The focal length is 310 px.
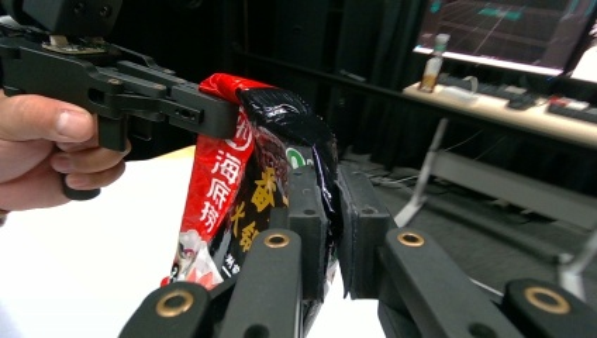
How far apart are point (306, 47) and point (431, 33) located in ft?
3.130

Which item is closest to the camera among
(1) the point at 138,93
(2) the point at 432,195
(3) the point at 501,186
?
(1) the point at 138,93

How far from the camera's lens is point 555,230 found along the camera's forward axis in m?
1.750

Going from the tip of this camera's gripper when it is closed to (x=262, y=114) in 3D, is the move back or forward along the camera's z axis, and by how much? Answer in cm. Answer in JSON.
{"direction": "forward", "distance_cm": 2.8}

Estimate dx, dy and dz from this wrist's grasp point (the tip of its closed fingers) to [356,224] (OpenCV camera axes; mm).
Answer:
(6, 6, -34)

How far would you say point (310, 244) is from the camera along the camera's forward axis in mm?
76

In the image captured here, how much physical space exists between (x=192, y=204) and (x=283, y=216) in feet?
0.476

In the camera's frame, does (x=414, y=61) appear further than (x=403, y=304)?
Yes

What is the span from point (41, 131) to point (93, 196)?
79mm

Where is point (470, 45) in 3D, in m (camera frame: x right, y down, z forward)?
(0.787, -0.563, 1.373)

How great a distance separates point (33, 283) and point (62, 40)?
0.333 m

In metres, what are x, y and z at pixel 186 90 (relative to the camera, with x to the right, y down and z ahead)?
(-0.065, -0.047, 0.180)

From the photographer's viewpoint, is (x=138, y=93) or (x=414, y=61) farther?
(x=414, y=61)

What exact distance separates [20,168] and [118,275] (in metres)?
0.241

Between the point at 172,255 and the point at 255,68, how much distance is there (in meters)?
1.264

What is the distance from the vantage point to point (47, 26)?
0.167 m

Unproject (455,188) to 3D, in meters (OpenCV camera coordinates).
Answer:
(1.033, 0.117, 1.984)

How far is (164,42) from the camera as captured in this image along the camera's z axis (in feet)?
5.451

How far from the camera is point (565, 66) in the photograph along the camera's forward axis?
1.210m

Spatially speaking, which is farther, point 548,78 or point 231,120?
point 548,78

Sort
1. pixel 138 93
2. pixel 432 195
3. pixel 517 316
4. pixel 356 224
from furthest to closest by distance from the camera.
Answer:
pixel 432 195 > pixel 138 93 > pixel 356 224 > pixel 517 316

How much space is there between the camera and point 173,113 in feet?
0.593

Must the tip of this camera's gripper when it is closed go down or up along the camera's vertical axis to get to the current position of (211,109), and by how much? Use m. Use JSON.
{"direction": "up", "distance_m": 0.044}

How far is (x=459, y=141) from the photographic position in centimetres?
175.7

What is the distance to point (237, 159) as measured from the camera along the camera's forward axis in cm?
18.7

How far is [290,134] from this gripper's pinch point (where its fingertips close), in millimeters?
27

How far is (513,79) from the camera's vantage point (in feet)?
4.570
